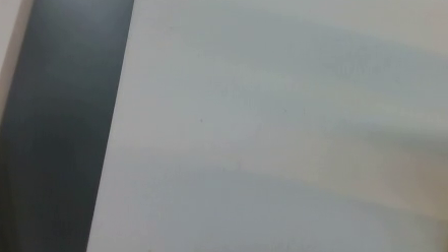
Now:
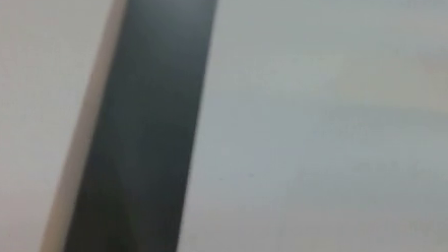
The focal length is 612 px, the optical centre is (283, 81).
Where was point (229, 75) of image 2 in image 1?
[129, 134]
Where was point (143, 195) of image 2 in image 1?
[24, 195]
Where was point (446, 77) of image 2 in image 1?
[340, 155]
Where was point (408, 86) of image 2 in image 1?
[305, 163]
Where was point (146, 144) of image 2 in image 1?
[33, 147]
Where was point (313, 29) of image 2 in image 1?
[220, 87]
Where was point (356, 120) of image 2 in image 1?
[251, 198]
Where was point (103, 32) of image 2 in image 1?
out of view
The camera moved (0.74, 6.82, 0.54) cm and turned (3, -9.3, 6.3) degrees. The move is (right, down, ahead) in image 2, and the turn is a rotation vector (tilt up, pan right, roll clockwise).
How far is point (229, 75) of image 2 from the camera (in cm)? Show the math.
Same point in image 1: (129, 134)
Lens distortion: small
Without the rotation = (129, 134) rotated by (-3, 9.3, -6.3) degrees = (239, 176)
Parallax in y = 176 − 75 = 101 px
Pixels from centre = 176 − 81 = 95 px
Depth = (focal length × move down − pixels from centre × move ahead) / parallax = (612 × 6.82 − 95 × 0.54) / 101 = (4173.84 − 51.3) / 101 = 4122.54 / 101 = 40.8 cm
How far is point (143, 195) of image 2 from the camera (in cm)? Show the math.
Same point in image 1: (24, 195)
Lens distortion: small
Without the rotation = (24, 195) rotated by (-3, 9.3, -6.3) degrees = (147, 243)
Parallax in y = 243 − 195 = 48 px
Pixels from centre = 243 − 81 = 162 px
Depth = (focal length × move down − pixels from centre × move ahead) / parallax = (612 × 6.82 − 162 × 0.54) / 48 = (4173.84 − 87.48) / 48 = 4086.36 / 48 = 85.1 cm
